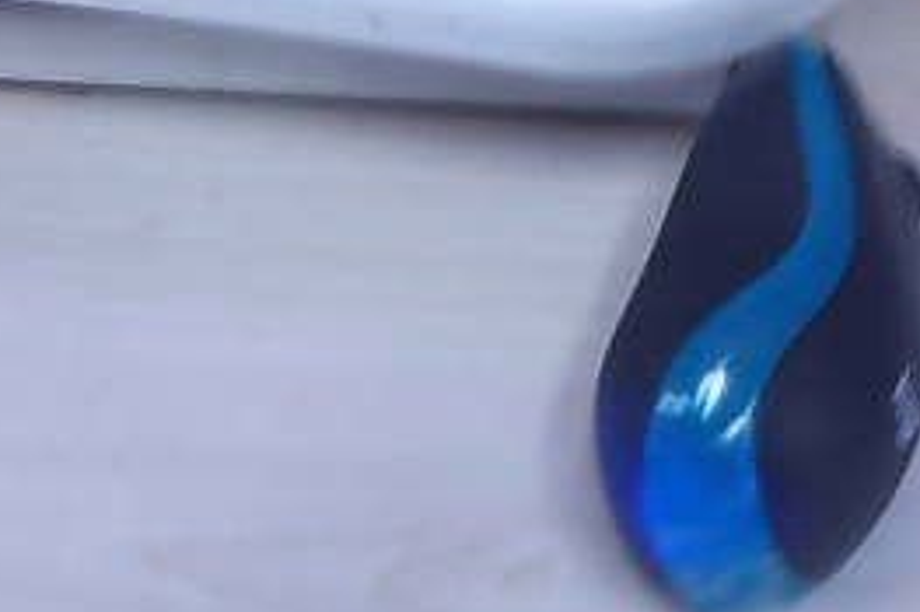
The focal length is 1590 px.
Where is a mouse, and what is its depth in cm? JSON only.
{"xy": [774, 333], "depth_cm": 20.8}
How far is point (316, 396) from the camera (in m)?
0.273
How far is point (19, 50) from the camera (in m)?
0.317
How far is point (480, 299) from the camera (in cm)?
28.8
